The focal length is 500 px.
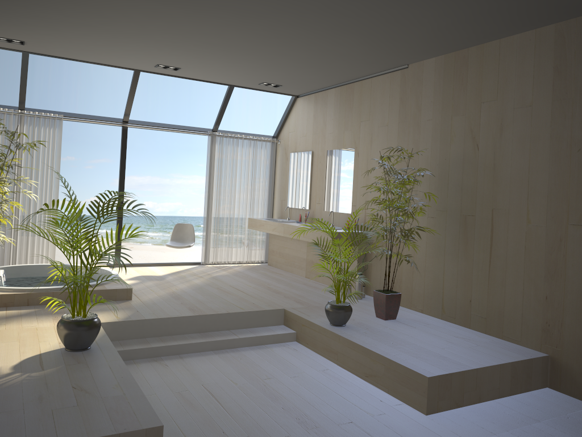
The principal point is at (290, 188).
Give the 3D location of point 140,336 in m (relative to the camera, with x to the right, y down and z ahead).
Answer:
(-1.36, 1.33, 4.54)

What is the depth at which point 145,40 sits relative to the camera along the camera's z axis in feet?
17.7

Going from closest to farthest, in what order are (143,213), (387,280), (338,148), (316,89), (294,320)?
(143,213), (294,320), (387,280), (338,148), (316,89)

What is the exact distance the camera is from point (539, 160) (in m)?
4.30

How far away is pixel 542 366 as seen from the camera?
4.08 meters

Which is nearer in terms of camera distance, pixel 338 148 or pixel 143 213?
pixel 143 213

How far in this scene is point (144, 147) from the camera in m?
17.4

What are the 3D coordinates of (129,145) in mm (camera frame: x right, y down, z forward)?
(-5542, -1449, 17245)

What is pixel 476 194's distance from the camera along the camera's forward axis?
4.86 m

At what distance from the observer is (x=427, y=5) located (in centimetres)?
399

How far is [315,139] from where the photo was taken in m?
7.47

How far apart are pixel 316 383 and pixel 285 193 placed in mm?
4492

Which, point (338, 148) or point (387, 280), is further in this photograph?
point (338, 148)

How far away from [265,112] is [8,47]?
42.0ft

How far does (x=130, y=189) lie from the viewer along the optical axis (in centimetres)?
1727

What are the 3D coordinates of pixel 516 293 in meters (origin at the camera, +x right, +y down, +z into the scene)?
(1.99, 0.93, 4.42)

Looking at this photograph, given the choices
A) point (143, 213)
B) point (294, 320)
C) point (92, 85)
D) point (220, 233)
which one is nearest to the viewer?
point (143, 213)

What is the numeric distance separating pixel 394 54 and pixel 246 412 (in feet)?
12.6

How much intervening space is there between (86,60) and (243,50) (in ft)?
7.34

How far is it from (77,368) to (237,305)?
2.17 meters

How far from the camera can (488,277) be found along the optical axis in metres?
4.69

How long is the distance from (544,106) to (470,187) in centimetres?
102

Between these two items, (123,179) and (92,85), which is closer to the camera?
(123,179)
